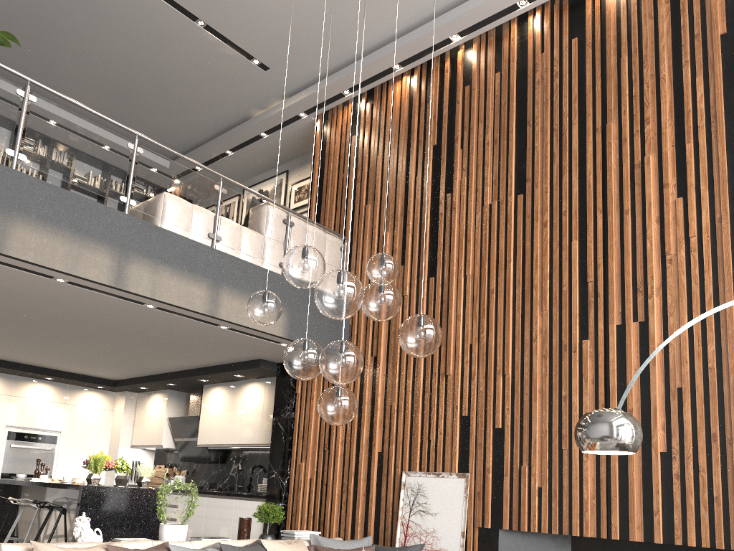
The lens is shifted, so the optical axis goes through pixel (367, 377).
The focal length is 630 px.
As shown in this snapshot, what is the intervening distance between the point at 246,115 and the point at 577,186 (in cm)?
475

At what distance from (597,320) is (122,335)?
14.7 feet

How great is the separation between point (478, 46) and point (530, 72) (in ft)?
2.59

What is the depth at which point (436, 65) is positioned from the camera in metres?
6.56

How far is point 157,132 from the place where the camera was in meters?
8.65

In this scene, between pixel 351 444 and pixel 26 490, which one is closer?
pixel 351 444

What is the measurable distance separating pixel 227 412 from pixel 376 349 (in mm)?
2566

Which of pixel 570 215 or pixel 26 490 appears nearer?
pixel 570 215

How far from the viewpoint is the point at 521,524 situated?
503 centimetres

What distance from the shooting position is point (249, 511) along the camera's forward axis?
23.3 ft

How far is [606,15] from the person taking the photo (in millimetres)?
5367

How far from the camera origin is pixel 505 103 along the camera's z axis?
19.3 ft

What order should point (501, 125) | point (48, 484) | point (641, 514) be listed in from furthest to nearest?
point (48, 484) > point (501, 125) > point (641, 514)

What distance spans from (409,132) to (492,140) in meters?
1.11

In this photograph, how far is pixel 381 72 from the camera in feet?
22.5

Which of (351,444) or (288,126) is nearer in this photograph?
(351,444)

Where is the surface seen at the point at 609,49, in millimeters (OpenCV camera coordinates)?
(2047, -2770, 5294)

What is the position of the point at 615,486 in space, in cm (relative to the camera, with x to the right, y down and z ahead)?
(183, 80, 461)

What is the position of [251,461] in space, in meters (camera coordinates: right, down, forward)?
(-1.50, 1.09, 8.17)

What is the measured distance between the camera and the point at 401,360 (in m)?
6.16

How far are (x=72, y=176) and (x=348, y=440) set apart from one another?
3.43 metres

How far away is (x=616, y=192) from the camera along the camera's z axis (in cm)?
503

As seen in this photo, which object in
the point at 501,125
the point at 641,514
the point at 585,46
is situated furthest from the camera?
the point at 501,125
